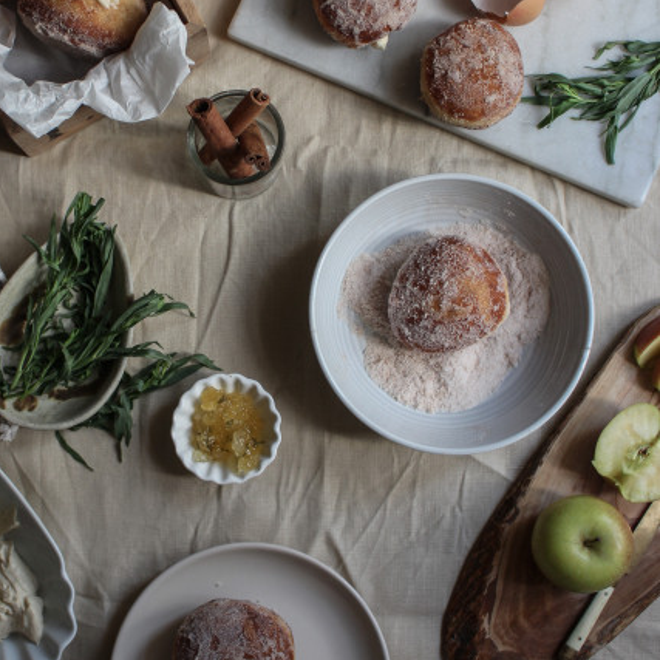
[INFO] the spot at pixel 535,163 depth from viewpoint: 944 mm
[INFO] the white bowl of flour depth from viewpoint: 929 mm
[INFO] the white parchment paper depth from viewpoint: 897 mm
